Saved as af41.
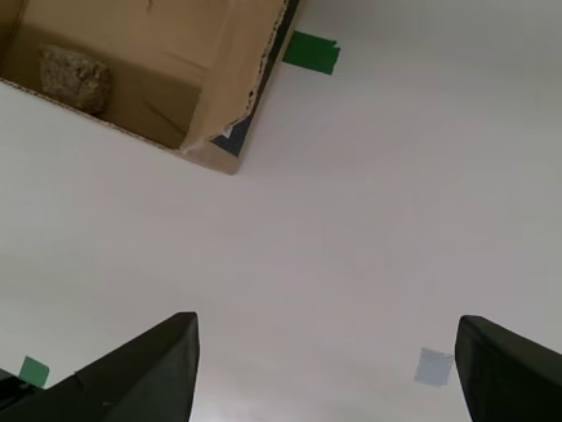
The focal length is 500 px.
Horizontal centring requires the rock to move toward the right.
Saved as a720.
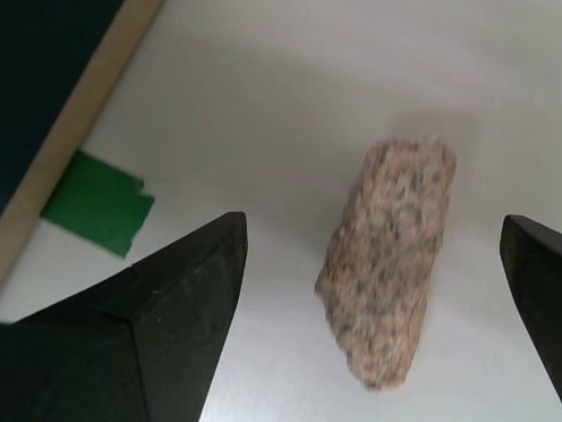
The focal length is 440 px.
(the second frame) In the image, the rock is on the right.
